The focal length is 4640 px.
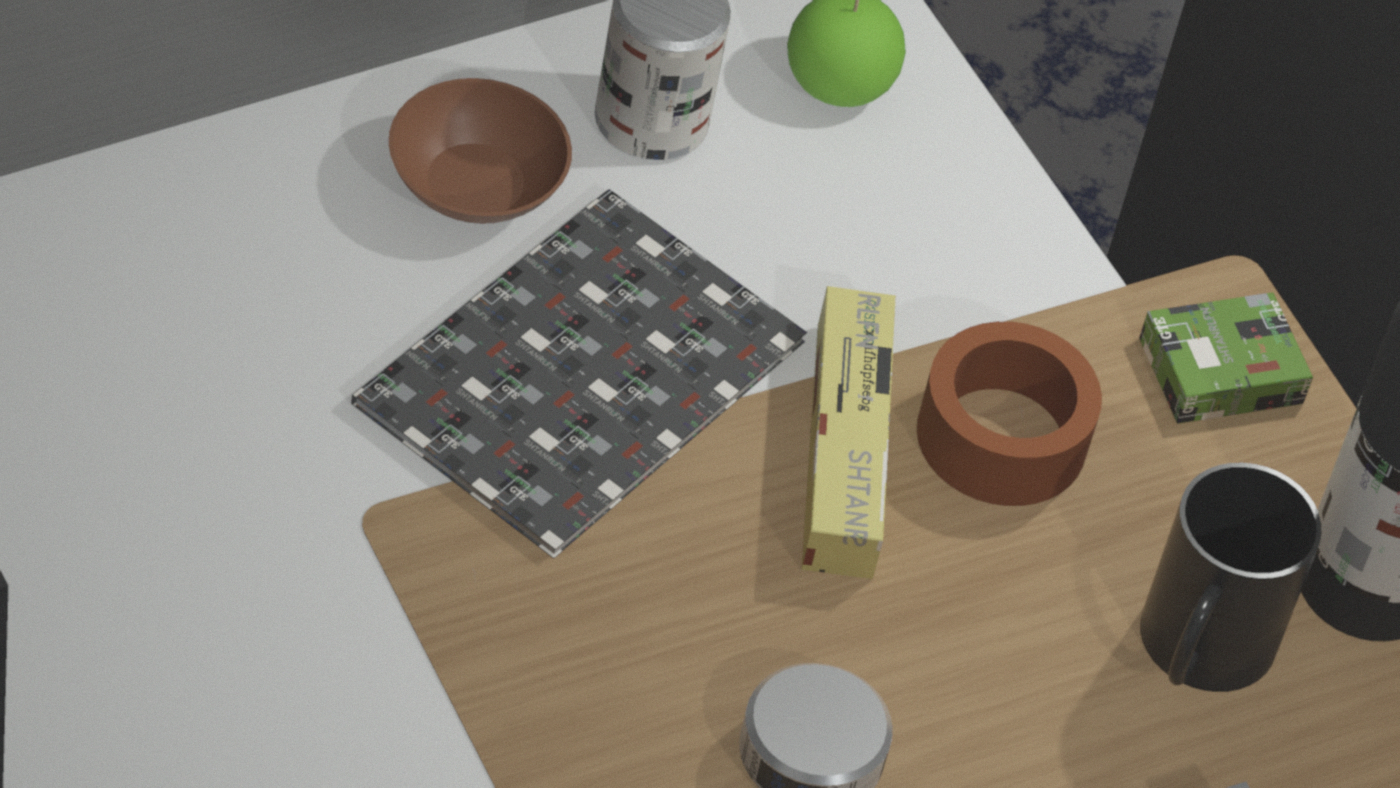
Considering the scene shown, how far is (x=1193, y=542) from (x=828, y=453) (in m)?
0.236

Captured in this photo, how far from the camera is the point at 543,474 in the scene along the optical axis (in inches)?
108.86

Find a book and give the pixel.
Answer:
(579, 371)

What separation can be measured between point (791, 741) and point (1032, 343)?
0.335 meters

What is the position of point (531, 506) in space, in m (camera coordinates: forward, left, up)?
(2.749, 0.100, -0.067)

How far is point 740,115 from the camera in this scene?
298.4 centimetres

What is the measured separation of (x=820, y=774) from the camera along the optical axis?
8.609 ft

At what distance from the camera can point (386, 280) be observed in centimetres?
285.8

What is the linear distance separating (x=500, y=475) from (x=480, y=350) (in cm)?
9.6

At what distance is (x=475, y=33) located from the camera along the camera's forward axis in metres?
2.991

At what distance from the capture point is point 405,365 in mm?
2803

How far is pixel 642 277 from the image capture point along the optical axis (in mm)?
2872

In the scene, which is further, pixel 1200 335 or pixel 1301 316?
pixel 1301 316

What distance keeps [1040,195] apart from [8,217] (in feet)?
2.150

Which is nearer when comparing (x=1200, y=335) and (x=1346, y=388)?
(x=1200, y=335)

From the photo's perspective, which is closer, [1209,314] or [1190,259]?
[1209,314]

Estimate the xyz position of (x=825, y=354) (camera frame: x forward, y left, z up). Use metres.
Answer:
(2.814, -0.076, 0.024)

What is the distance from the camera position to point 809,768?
2.626 m
